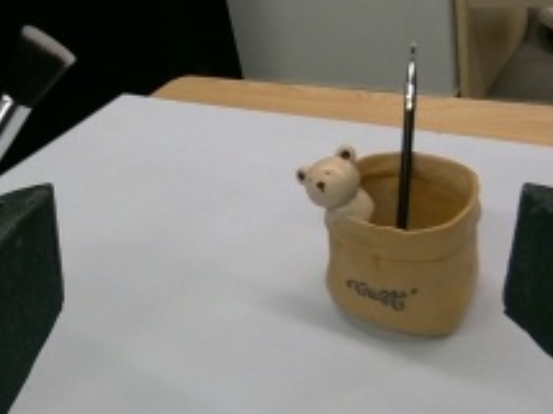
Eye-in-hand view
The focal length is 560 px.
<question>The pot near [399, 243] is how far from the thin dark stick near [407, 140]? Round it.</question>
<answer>3 in.</answer>
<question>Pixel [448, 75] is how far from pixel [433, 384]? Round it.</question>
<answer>56 in.</answer>
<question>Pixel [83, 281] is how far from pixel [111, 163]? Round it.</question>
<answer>7 in.</answer>
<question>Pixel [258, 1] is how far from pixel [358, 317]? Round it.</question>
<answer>61 in.</answer>
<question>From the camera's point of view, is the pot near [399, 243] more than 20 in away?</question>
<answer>Nope.</answer>
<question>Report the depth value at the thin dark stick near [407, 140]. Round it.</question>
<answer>12 in.</answer>
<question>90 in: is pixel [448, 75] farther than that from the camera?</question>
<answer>Nope.</answer>
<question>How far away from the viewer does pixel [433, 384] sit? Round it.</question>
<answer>11 in.</answer>
